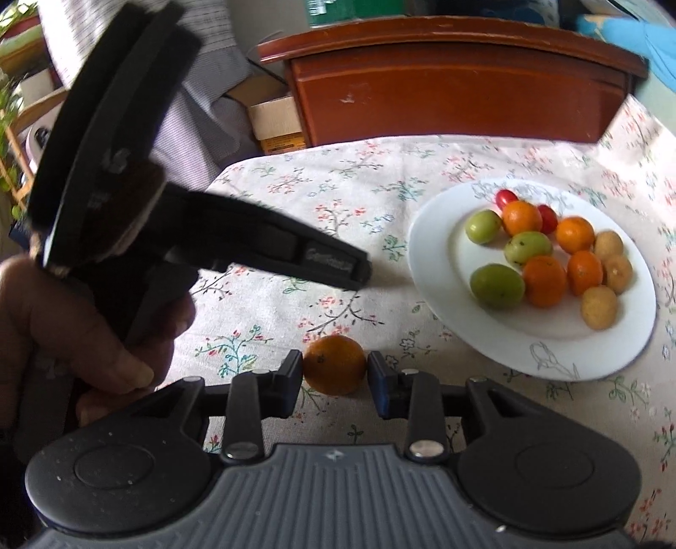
Q1. Could you estimate how far the point at <505, 222> is from the camera?
A1. 0.210 m.

Q2. I want to know how far the point at <576, 291> is from the camera.
A2. 0.162 m.

Q3. The point at <423, 256> — depth?
A3. 0.210 m.

Q4. Assess if the point at <349, 203> is at a larger distance from the camera than the point at <421, 380>.
A4. Yes.

Q5. Please determine how far apart the point at <478, 270> and the point at <576, 291> are.
A5. 0.074 m.

Q6. Distance of the point at <478, 270> from the lens?
A6. 0.180 m.

Q7. How far away from the viewer does the point at <475, 189> sit?
A7. 0.257 m.

